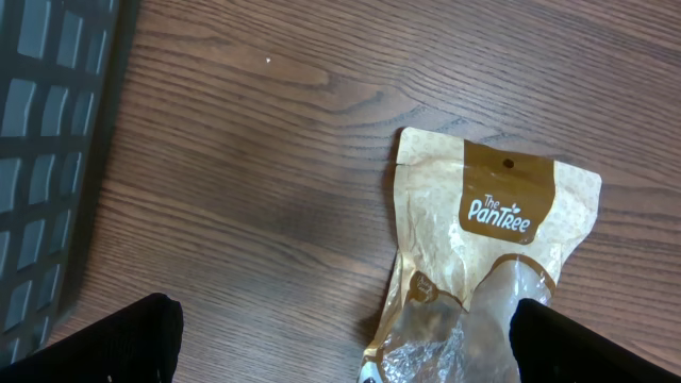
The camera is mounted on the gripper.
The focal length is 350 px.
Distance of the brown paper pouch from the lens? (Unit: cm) 23 centimetres
